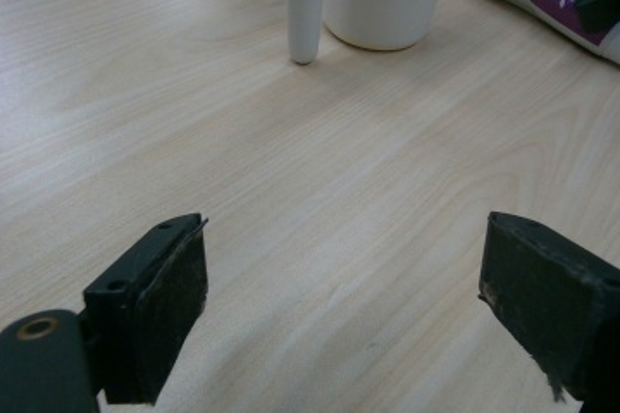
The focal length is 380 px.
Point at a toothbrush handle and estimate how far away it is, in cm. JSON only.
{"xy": [309, 40], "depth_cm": 21.0}
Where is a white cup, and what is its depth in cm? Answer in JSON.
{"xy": [379, 24], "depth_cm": 22.0}
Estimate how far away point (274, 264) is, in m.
0.141
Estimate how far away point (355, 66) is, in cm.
22.5
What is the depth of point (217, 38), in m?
0.234
